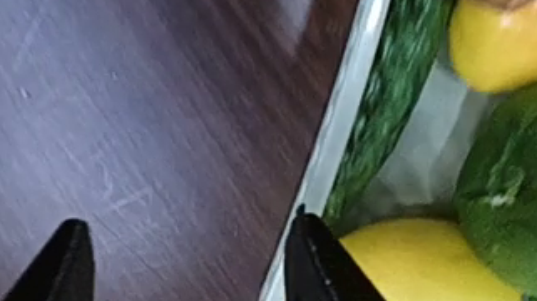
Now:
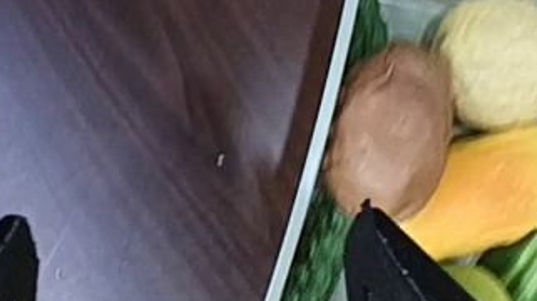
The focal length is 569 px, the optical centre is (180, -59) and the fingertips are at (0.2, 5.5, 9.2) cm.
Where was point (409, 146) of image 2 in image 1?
out of view
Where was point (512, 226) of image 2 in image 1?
out of view
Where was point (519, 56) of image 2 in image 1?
out of view
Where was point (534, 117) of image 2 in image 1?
out of view
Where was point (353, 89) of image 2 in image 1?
out of view
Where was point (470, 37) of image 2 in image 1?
out of view
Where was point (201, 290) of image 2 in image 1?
[220, 112]
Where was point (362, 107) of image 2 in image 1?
out of view
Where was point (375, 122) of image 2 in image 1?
out of view
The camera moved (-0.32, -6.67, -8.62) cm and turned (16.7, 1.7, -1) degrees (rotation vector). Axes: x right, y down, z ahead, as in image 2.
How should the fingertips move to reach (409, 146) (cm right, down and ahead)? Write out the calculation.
In image 1: out of view, so can't triangulate
Depth: about 20.5 cm
Right of the camera: about 9.2 cm
Down from the camera: about 8.2 cm
Offset = (right, down, depth) - fingertips = (9.2, 8.2, 20.5) - (0.2, 5.5, 9.2) = (9.0, 2.7, 11.3) cm
Between the fingers? no
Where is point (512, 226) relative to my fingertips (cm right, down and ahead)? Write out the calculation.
In image 1: out of view, so can't triangulate
Depth: about 21.2 cm
Right of the camera: about 15.6 cm
Down from the camera: about 13.4 cm
Offset = (right, down, depth) - fingertips = (15.6, 13.4, 21.2) - (0.2, 5.5, 9.2) = (15.4, 7.9, 12.0) cm
Between the fingers? no
